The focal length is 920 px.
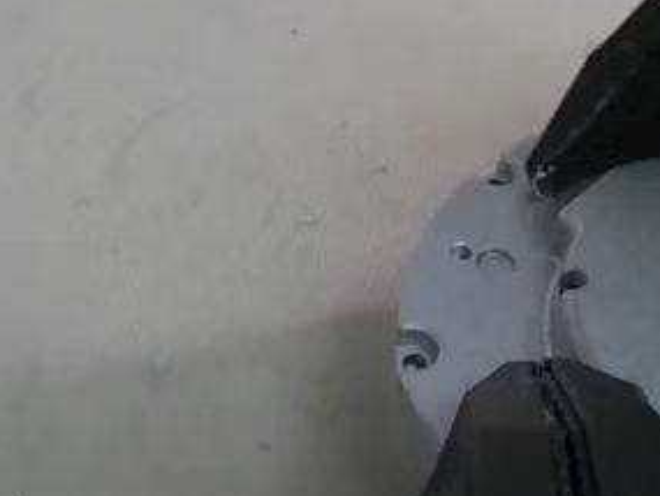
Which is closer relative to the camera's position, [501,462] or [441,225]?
[501,462]

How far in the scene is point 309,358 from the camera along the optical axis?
154mm

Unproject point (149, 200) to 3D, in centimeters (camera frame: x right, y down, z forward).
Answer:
(-3.3, -0.9, 18.0)

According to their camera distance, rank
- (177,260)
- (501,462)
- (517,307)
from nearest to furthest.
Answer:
(501,462)
(517,307)
(177,260)

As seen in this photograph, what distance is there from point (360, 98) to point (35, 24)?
3.07 inches

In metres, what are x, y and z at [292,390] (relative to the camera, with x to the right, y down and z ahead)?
(-0.005, 0.023, 0.150)

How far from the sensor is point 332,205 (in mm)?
180

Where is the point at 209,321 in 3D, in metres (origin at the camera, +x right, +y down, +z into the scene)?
(-0.020, 0.013, 0.159)

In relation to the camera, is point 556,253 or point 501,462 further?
point 556,253

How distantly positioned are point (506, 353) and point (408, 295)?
1.5 cm

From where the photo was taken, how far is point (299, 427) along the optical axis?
0.476ft

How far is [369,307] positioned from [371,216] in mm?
23

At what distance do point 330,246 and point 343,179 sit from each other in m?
0.019

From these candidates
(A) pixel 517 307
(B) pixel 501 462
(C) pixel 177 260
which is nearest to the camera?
(B) pixel 501 462

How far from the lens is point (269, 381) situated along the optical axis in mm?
151

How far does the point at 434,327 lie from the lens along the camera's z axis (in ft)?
0.379

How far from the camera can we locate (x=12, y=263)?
168mm

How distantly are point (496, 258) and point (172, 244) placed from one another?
0.070 metres

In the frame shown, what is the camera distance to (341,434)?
5.68 inches

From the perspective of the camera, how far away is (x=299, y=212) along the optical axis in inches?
7.03

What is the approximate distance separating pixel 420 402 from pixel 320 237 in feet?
0.229

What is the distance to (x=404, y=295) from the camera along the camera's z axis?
119 millimetres
